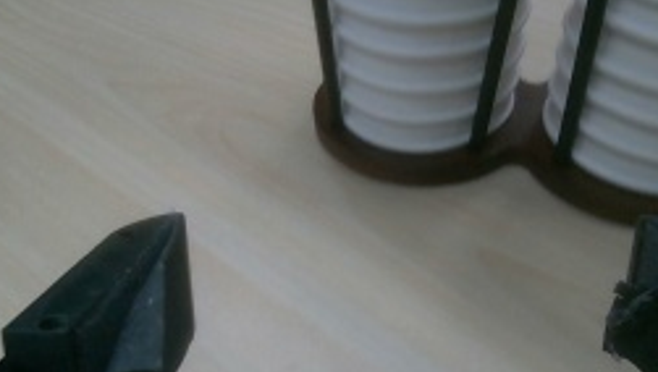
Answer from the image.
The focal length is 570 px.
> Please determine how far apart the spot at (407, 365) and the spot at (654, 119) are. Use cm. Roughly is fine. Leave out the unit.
13
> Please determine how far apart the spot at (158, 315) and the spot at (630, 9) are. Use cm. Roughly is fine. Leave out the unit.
18
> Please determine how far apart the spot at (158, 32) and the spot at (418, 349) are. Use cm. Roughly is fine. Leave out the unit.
30
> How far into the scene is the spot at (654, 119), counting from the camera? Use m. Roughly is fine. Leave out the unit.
0.20
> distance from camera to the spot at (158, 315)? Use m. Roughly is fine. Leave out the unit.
0.08
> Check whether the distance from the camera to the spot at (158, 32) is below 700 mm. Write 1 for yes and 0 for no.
1
